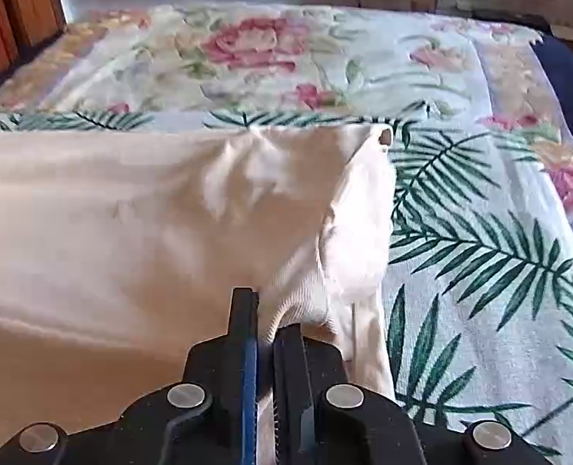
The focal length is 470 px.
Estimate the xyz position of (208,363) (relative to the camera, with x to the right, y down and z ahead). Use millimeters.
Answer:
(-15, 26, 93)

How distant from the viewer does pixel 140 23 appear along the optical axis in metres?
1.259

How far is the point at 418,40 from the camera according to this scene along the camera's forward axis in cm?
113.5

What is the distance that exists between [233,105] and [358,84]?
27.4cm

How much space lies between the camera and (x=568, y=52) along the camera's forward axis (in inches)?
43.75

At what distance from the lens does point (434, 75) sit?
1.001 metres

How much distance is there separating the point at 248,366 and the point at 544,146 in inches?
34.88

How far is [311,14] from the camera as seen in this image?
4.163ft

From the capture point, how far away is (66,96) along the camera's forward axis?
98.7cm

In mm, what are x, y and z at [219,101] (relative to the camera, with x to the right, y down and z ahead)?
(-137, -269, 960)

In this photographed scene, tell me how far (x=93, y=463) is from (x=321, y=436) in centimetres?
3.9

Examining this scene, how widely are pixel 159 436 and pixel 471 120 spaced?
923mm

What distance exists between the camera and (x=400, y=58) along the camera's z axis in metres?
1.070

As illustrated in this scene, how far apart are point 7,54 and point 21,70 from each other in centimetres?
12.9

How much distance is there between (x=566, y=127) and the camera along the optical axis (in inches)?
33.56

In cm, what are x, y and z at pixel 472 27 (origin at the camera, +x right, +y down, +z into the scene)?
(53.9, -56.9, 120.5)

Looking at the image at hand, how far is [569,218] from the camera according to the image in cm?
67.7

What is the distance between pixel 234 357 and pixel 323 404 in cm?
2.1
